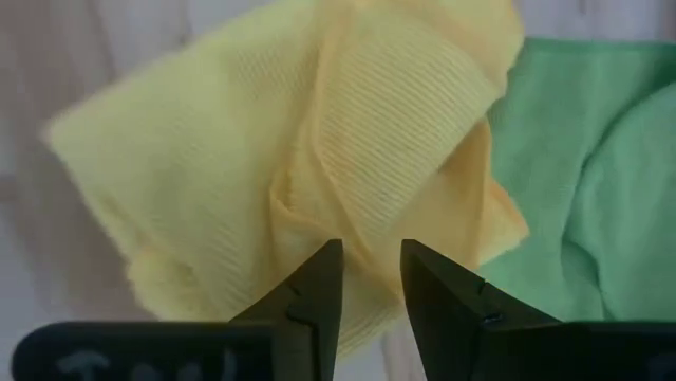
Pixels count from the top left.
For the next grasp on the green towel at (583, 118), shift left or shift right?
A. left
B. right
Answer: B. right
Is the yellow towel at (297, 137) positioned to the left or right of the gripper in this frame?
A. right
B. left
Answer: B. left
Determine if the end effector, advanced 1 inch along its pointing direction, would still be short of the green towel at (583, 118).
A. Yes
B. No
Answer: A. Yes
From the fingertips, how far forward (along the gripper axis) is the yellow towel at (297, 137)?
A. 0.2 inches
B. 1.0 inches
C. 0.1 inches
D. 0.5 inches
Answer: B. 1.0 inches
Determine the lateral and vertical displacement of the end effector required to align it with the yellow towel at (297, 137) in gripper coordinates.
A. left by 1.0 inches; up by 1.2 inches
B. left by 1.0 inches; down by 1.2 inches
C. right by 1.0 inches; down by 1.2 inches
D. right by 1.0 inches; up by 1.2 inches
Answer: A. left by 1.0 inches; up by 1.2 inches
